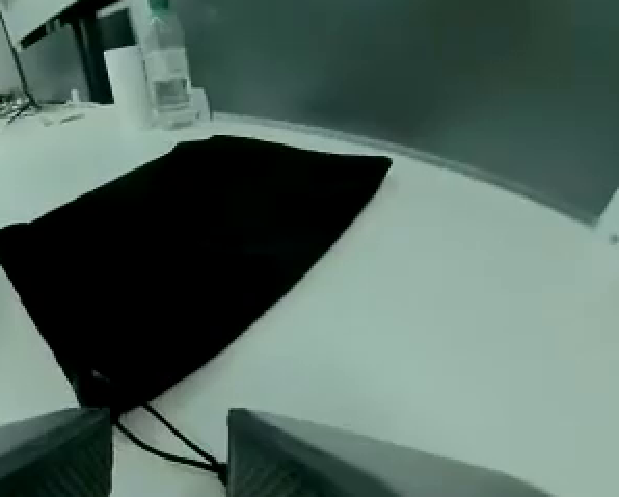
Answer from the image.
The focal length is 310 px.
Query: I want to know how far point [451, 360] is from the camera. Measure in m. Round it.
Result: Around 0.18 m.
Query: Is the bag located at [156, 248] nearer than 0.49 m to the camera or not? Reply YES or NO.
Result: YES.
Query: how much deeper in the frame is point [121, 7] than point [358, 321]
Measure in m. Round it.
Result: Around 0.66 m.
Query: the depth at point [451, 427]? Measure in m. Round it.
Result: Around 0.15 m.
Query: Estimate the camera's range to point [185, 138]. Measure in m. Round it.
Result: Around 0.45 m.
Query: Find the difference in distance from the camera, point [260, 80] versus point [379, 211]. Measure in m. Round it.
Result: Around 0.15 m.
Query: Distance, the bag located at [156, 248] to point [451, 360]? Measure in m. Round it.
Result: Around 0.20 m.
